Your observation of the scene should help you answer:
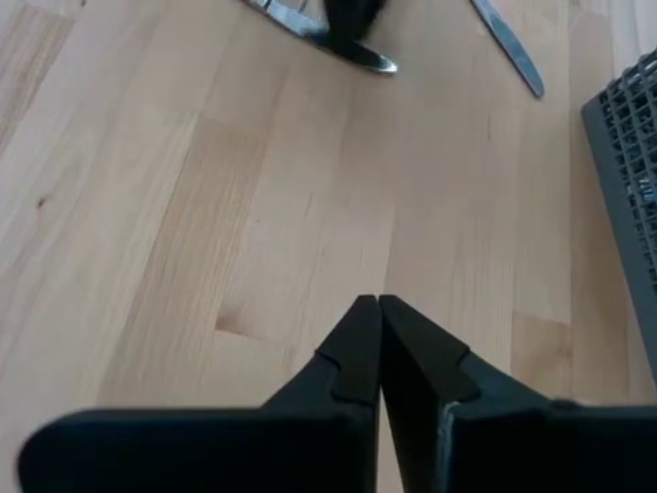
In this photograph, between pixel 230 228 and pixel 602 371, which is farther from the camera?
pixel 602 371

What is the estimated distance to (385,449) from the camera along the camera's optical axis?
0.25 meters

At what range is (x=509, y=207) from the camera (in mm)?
329

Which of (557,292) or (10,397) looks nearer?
(10,397)

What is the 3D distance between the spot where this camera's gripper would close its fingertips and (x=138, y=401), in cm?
17.4

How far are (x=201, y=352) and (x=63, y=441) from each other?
0.22 meters

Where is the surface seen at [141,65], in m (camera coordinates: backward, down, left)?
(-0.293, -0.118, 0.122)

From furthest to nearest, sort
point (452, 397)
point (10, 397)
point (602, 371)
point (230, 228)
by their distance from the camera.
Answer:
1. point (602, 371)
2. point (230, 228)
3. point (10, 397)
4. point (452, 397)

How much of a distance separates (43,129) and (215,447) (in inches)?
11.43

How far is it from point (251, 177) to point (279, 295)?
0.08 metres

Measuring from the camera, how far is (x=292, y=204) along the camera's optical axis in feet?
0.94

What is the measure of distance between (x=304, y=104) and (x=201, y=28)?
0.09 m

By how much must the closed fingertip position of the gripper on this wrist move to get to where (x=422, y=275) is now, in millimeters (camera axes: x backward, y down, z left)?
(-184, 1, -49)

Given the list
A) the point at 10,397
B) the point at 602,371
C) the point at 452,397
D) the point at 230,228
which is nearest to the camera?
the point at 452,397

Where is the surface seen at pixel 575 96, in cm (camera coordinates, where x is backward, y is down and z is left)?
(-38.7, -13.2, -21.8)

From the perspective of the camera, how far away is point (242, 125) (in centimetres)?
29.7

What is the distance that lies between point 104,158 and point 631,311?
0.38m

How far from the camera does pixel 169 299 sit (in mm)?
249

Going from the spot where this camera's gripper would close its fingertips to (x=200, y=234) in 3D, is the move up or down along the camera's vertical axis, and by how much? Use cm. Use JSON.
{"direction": "up", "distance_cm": 2.5}

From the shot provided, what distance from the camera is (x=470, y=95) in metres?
0.36

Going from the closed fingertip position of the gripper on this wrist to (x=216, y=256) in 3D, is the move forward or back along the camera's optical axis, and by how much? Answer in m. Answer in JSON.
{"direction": "forward", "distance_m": 0.155}

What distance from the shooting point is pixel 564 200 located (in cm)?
34.5

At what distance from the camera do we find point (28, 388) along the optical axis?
0.722 feet

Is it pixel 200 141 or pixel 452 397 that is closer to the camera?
pixel 452 397

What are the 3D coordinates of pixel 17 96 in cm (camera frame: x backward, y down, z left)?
(-26.6, -8.9, 18.4)

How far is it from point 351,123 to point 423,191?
0.230 feet

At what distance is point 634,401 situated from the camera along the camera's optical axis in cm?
30.3
